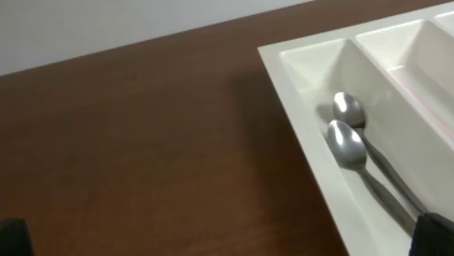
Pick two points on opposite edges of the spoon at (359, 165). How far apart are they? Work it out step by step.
True size ≈ 9.4 cm
Opposite edges: (331, 121), (397, 222)
Size in the image = √((397 - 331)² + (222 - 121)²) = 121 px
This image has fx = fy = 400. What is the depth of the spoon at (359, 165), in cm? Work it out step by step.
Distance from the camera = focal length · true size / size in the image = 400 · 9.4 / 121 = 31.1 cm
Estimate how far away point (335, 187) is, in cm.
25.3
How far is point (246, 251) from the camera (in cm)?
28.3
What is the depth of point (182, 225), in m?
0.313
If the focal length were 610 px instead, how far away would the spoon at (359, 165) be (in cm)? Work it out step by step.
Distance from the camera = focal length · true size / size in the image = 610 · 9.4 / 121 = 47.4 cm
